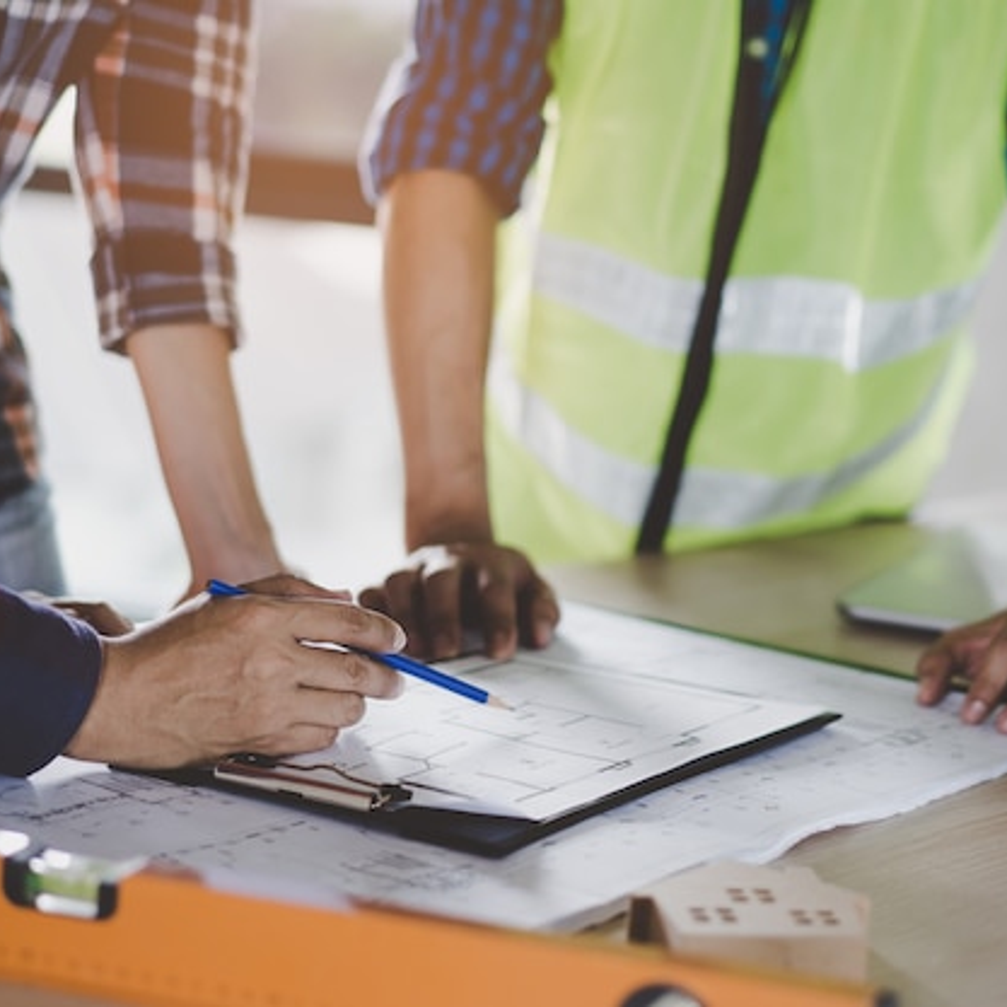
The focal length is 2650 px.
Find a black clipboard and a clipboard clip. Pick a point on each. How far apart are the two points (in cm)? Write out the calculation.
Black clipboard: pixel (440, 819), depth ≈ 116.8 cm
Clipboard clip: pixel (310, 783), depth ≈ 119.8 cm
Gap in the image plane ≈ 6.1 cm
Depth gap = 119.8 - 116.8 = 3.0 cm
Total distance = √(gap in the image plane² + depth gap²) = √(6.1² + 3.0²) = 6.8 cm
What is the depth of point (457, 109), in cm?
172.7
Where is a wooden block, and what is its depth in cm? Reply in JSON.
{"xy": [757, 918], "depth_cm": 103.0}
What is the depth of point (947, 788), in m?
1.287
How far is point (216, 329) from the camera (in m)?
1.620
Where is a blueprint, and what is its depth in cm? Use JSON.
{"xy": [549, 732], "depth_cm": 130.8}
